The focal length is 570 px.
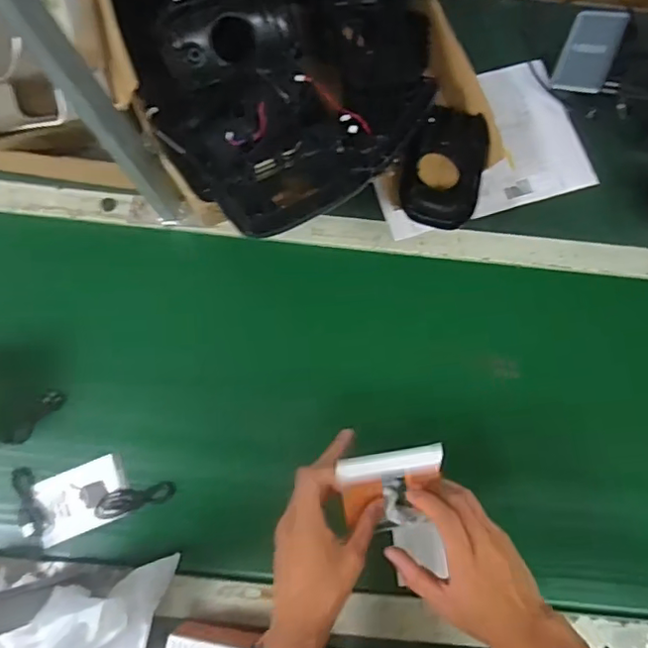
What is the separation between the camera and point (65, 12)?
59.2 cm

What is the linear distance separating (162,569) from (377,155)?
498mm

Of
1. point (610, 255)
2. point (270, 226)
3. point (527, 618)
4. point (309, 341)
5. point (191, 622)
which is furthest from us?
point (309, 341)

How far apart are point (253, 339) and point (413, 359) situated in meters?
0.23

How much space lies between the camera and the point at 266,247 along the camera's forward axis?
83.7 cm

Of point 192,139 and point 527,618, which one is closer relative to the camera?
point 527,618

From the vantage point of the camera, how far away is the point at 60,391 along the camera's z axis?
28.34 inches

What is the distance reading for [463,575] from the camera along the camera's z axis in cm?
47.4

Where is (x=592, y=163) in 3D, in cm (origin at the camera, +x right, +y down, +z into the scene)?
(37.4, -22.3, 74.9)

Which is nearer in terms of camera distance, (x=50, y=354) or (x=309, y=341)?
(x=50, y=354)

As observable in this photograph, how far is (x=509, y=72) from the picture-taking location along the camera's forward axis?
2.518 ft

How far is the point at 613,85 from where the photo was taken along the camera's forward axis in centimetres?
70.6

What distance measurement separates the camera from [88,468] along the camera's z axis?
2.250 ft

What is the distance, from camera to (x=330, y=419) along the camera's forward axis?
0.82m

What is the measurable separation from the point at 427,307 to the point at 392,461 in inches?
13.69

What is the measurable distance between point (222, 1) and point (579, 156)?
49.7 cm

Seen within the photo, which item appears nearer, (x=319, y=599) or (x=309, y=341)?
(x=319, y=599)

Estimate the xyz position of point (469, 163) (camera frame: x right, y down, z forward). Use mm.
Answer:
(179, -197, 675)

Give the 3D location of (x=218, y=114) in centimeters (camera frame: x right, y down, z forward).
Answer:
(-11.6, -23.6, 64.2)

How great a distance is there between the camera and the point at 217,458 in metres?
0.78

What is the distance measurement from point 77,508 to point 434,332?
0.49 m

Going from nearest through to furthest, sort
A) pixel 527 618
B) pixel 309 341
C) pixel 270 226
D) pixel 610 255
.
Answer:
pixel 527 618 < pixel 270 226 < pixel 610 255 < pixel 309 341
